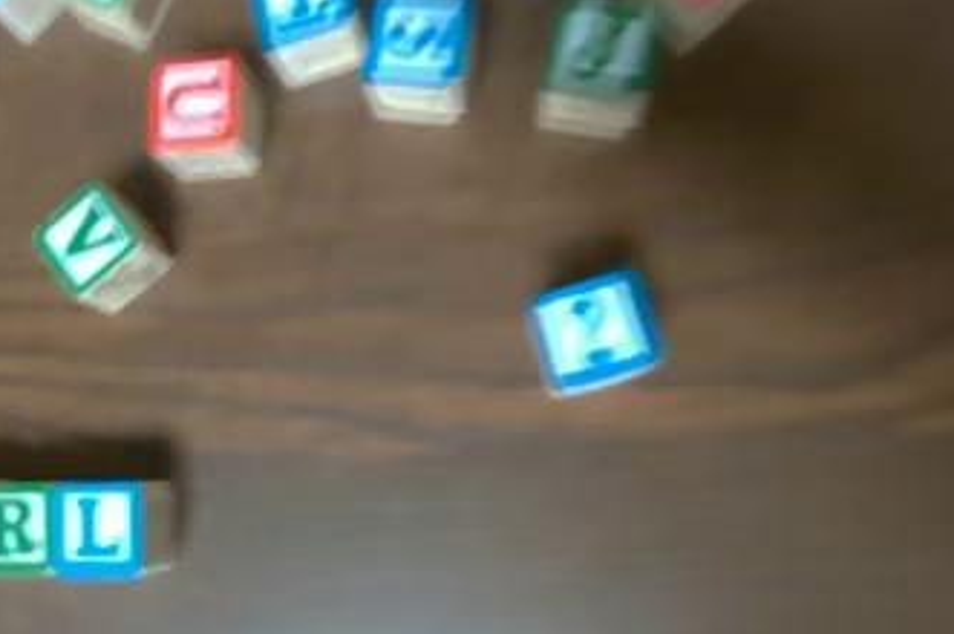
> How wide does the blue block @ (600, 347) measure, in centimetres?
3.6 cm
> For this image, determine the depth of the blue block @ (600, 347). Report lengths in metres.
0.277 m
